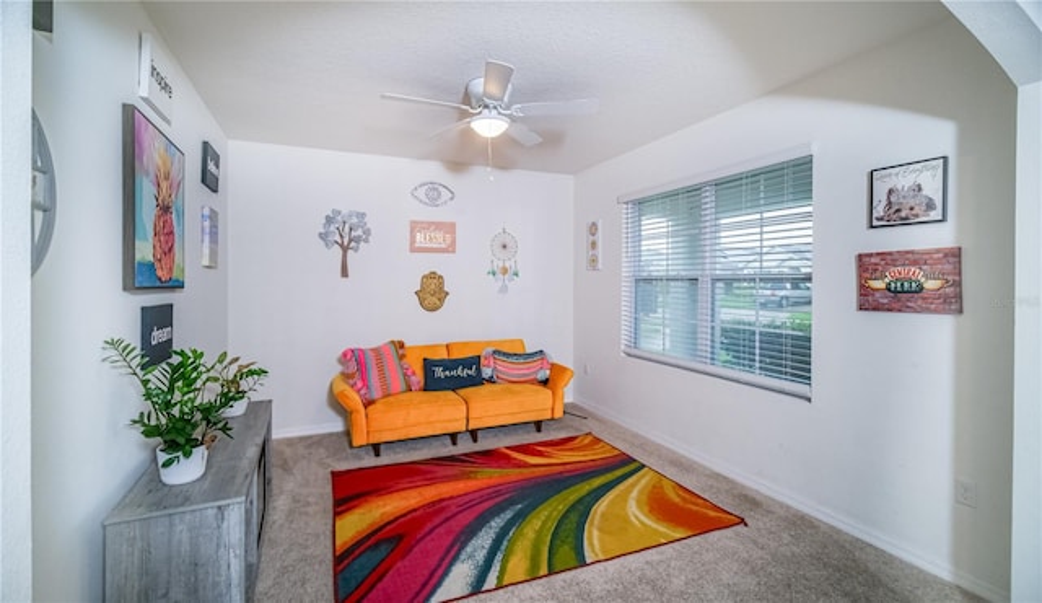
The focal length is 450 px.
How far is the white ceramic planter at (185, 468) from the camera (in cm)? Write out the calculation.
Opposite edges: (156, 464), (207, 464)
Physical size ≈ 19.7 cm
Apparent size = 207 − 156 = 51 px
Distance = focal length × physical size / apparent size = 450 × 19.7 / 51 = 173.8 cm
